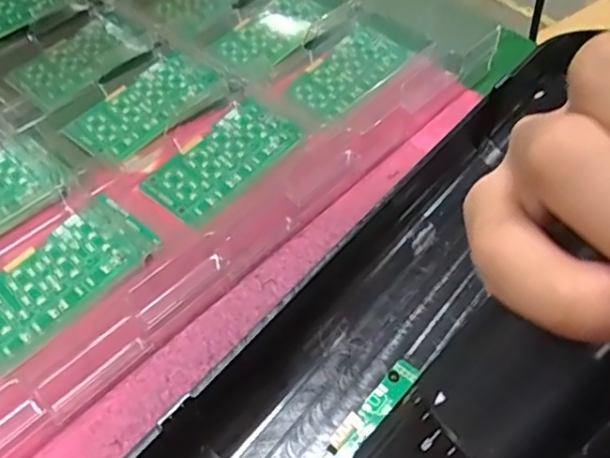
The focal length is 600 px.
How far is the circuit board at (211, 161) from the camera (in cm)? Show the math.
Opposite edges: (166, 209), (276, 116)
True span ~ 8.2 cm
Span in the image = sqrt((276 - 166)**2 + (209 - 116)**2) = 144 px
Distance from the camera = focal length * true span / span in the image = 600 * 8.2 / 144 = 34.2 cm
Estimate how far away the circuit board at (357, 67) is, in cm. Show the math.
Opposite edges: (307, 107), (388, 37)
True span ~ 7.1 cm
Span in the image = sqrt((388 - 307)**2 + (107 - 37)**2) = 107 px
Distance from the camera = focal length * true span / span in the image = 600 * 7.1 / 107 = 39.8 cm
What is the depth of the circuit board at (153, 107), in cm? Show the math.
Opposite edges: (86, 151), (208, 67)
True span ~ 9.2 cm
Span in the image = sqrt((208 - 86)**2 + (151 - 67)**2) = 148 px
Distance from the camera = focal length * true span / span in the image = 600 * 9.2 / 148 = 37.3 cm
